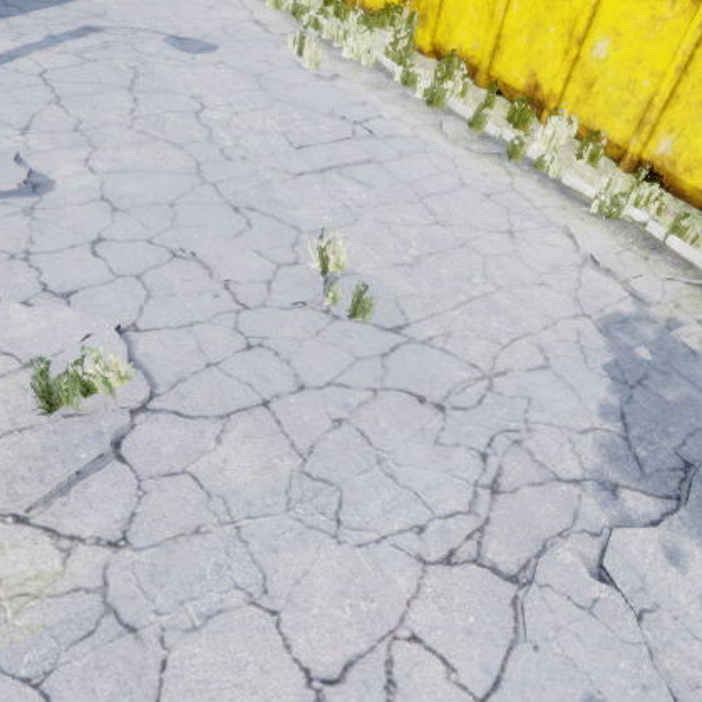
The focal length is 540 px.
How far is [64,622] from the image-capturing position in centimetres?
268

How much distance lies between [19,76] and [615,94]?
339 inches

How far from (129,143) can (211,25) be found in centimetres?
551

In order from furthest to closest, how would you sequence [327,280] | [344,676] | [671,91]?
[671,91] > [327,280] > [344,676]

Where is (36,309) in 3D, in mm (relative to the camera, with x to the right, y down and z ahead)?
(-2365, -297, 4253)

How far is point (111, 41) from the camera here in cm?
911

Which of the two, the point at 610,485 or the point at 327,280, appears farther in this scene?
the point at 327,280

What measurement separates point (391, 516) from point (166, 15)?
1095 cm

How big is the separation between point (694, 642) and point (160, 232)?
537cm

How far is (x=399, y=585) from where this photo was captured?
303cm

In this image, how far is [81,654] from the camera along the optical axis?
2586 mm

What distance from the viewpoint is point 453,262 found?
5.78m

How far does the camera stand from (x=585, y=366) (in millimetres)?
4798

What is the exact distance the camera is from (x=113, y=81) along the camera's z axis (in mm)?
7907

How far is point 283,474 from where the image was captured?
11.5 ft

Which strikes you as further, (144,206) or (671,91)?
(671,91)

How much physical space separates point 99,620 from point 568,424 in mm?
3462

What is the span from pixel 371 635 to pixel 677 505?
8.27 feet

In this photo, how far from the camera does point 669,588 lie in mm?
3200

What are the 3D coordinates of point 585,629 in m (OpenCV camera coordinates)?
(1.36, 1.62, 2.93)

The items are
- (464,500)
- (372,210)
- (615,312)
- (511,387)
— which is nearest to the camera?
(464,500)

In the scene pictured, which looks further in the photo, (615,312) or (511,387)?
(615,312)

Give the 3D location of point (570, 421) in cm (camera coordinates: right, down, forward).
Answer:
(180, 58, 424)
